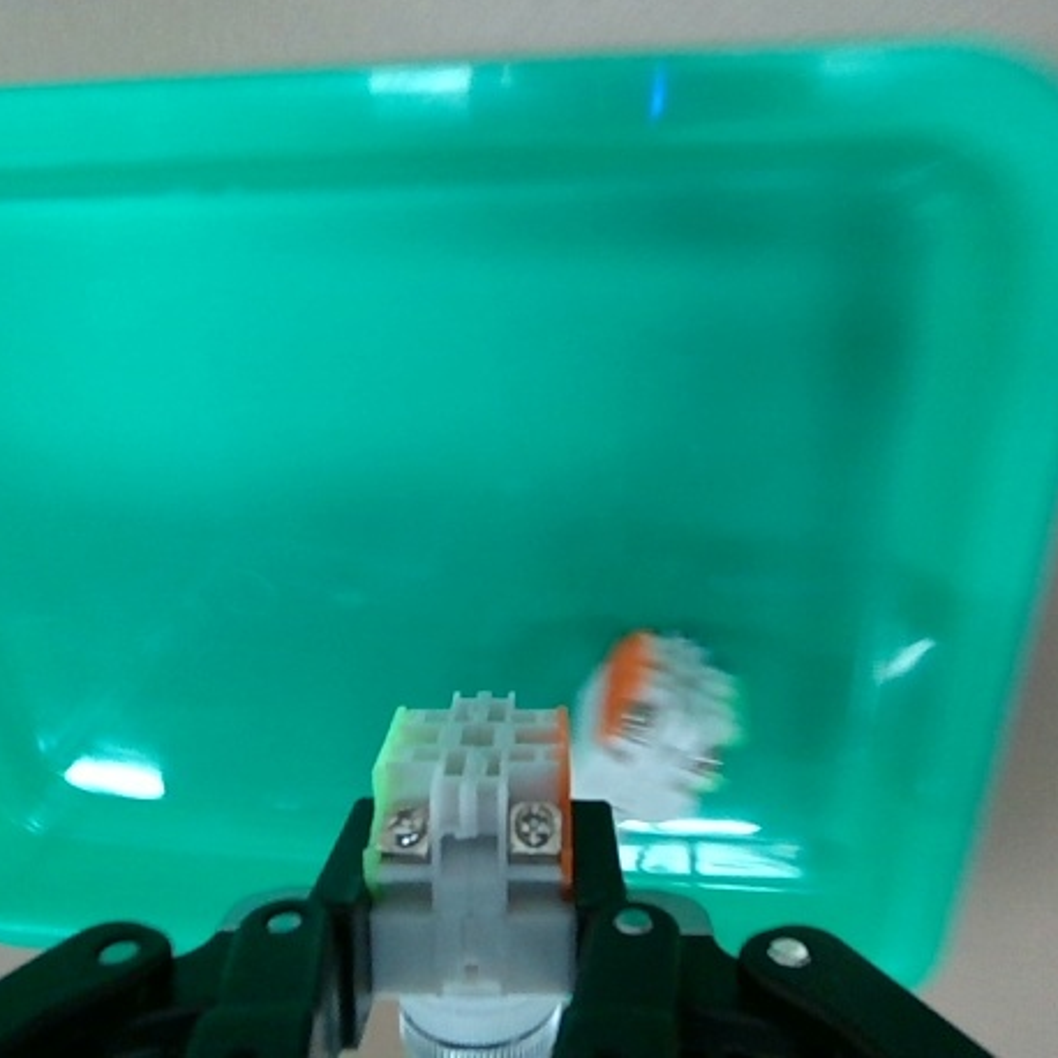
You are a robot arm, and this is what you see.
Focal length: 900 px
Question: Is the whitish button small enough across to fit a 0.012m opening? (yes/no)
Answer: no

Question: The whitish button — real length, in metres? Digits only.
Answer: 0.048

Question: Could you estimate how far the whitish button is from the camera, in metres? Digits only.
Answer: 0.130

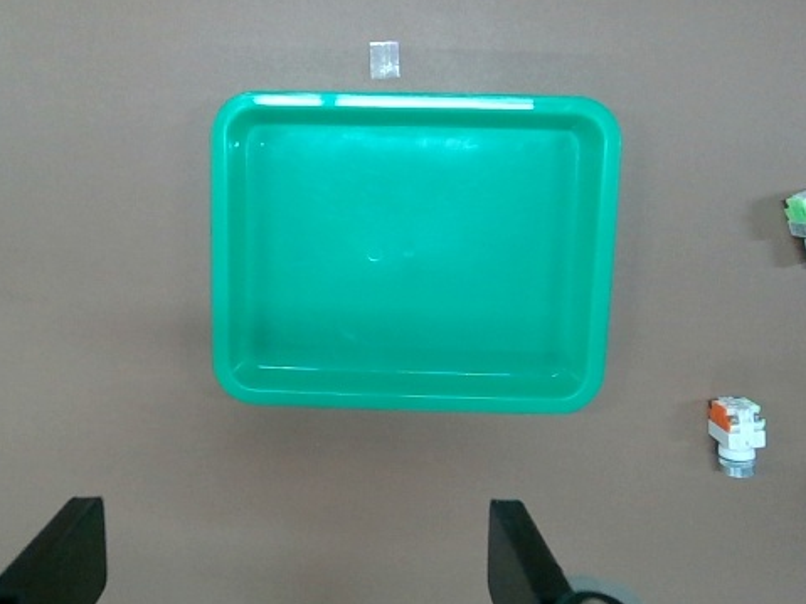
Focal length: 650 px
Question: Is the green tray small enough across to fit a 0.1m opening? (yes/no)
Answer: no

Question: Could you estimate how far the whitish buttons is from the camera, in metres? Digits only.
Answer: 0.553

